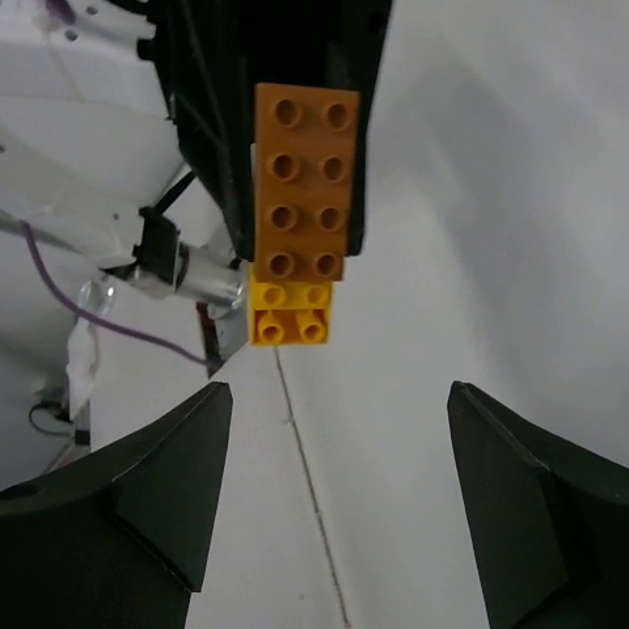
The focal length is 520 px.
| the orange-brown brick at <305, 125> actual length | 0.06 meters |
| the orange-brown brick at <305, 125> measured width | 0.03 meters |
| camera depth of the orange-brown brick at <305, 125> | 0.16 meters |
